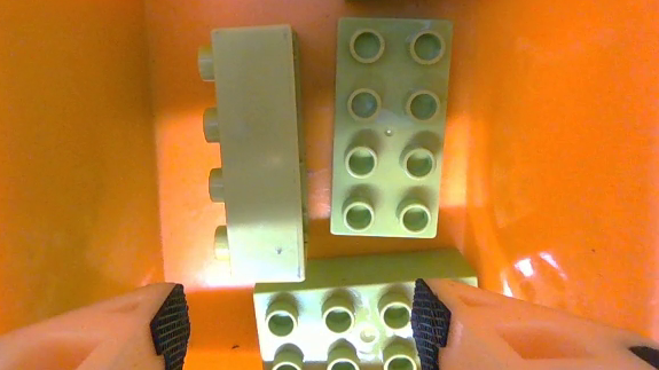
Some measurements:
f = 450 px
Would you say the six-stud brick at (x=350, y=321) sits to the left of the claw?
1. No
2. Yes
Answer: 1.
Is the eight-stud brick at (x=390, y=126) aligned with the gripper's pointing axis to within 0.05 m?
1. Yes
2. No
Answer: 1.
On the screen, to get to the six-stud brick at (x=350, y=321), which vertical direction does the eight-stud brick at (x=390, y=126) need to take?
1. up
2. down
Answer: 2.
